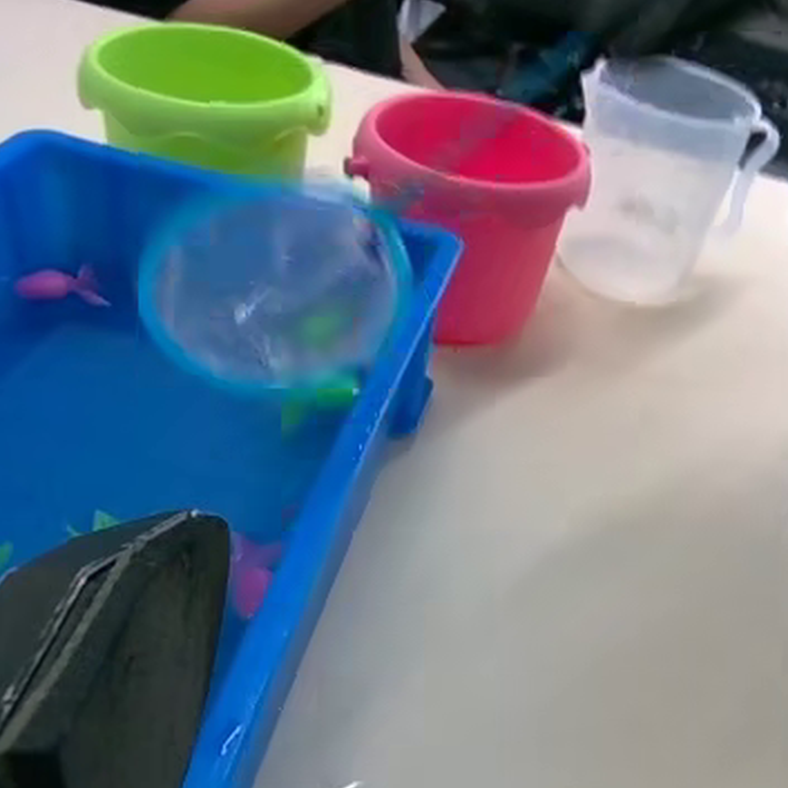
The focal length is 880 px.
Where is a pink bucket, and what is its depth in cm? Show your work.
Pixel: (476, 193)
Edge pixels: (347, 160), (553, 258)
Apparent size = √((553 − 347)² + (258 − 160)²) = 228 px
Physical size ≈ 10.0 cm
Distance from the camera = focal length × physical size / apparent size = 880 × 10.0 / 228 = 38.6 cm
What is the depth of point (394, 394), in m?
0.301
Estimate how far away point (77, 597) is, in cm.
6.9
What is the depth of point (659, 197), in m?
0.444
